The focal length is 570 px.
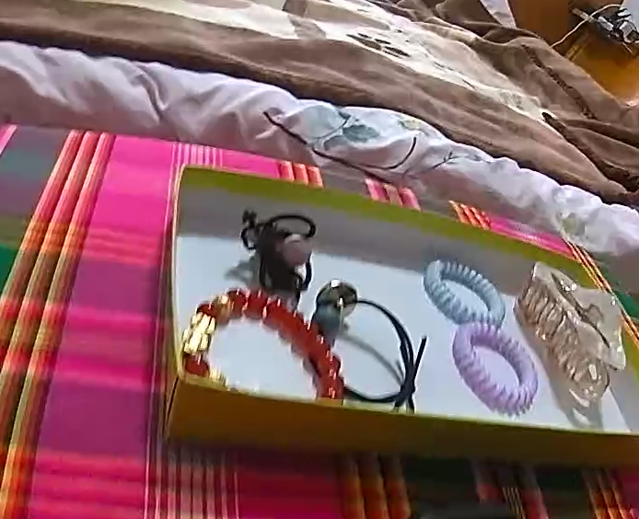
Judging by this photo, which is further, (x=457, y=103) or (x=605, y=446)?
(x=457, y=103)

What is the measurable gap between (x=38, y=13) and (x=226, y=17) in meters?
0.351

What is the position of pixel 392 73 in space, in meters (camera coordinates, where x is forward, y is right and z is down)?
(0.991, 0.138, -0.343)

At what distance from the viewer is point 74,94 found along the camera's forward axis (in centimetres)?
57.3

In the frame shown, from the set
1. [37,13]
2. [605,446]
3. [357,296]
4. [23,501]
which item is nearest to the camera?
[23,501]

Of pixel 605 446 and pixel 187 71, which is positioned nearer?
pixel 605 446

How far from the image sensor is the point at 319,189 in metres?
0.316

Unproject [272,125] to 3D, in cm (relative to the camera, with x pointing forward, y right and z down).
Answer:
(64.0, -5.0, -15.5)

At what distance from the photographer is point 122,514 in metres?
0.161

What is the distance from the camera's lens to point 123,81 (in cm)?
60.0

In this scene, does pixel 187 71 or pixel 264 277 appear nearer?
pixel 264 277

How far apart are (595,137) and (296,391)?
1.237 meters

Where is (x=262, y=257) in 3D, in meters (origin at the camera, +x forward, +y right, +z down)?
(0.275, -0.027, -0.001)

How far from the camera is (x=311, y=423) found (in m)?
0.194

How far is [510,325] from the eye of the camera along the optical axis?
0.336 meters

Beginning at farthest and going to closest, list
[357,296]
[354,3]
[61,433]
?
[354,3] > [357,296] > [61,433]

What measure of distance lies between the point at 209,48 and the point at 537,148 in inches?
23.52

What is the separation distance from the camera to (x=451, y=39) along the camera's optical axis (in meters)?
1.768

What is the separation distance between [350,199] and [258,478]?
0.177 metres

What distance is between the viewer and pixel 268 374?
23.2 cm

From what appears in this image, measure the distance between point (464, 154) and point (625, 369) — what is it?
0.459 meters

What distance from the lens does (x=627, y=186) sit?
3.342 feet

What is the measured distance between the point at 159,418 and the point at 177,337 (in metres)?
0.035
